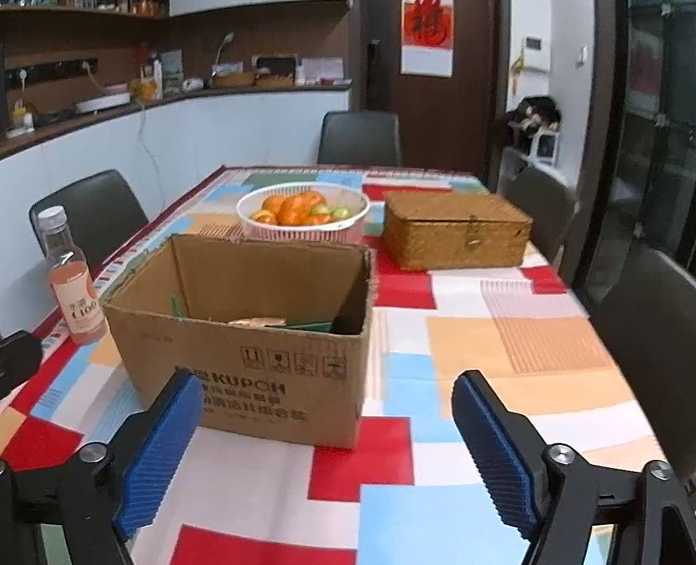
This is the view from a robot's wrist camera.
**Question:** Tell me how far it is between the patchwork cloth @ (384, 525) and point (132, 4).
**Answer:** 2.53 m

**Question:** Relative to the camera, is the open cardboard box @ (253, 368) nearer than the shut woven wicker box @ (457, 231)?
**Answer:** yep

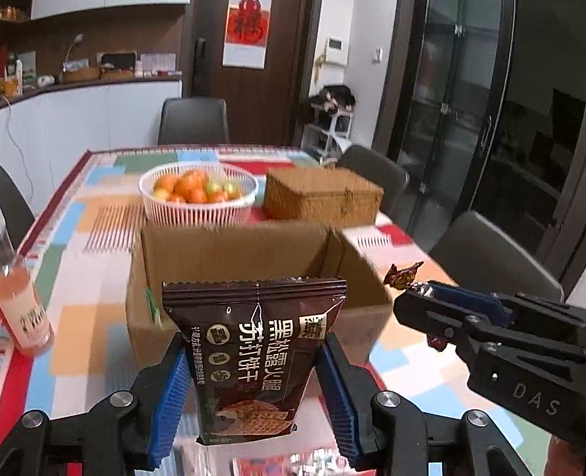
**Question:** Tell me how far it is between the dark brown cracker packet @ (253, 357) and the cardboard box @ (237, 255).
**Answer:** 0.26 m

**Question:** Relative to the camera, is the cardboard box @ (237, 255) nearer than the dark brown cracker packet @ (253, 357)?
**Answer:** nope

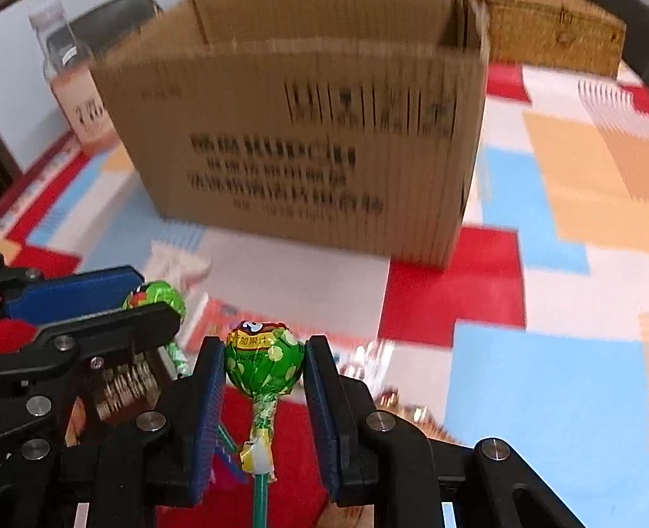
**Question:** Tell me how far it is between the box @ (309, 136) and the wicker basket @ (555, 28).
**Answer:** 0.46 m

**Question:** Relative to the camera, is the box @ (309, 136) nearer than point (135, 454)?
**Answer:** nope

